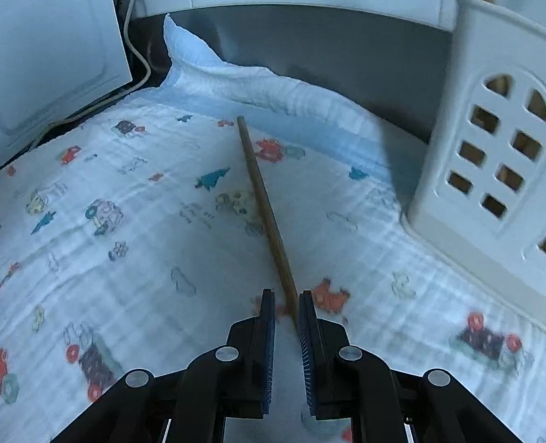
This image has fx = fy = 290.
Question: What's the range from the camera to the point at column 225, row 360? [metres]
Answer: Around 0.074 metres.

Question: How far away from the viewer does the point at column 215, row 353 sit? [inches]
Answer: 3.0 inches or so.

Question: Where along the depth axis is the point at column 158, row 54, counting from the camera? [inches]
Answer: Approximately 16.4 inches.

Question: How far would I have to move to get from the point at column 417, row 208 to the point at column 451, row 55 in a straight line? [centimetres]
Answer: About 9.4 centimetres, straight-line.

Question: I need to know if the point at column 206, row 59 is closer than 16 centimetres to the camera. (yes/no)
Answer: No

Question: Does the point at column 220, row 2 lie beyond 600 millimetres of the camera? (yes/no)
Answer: No

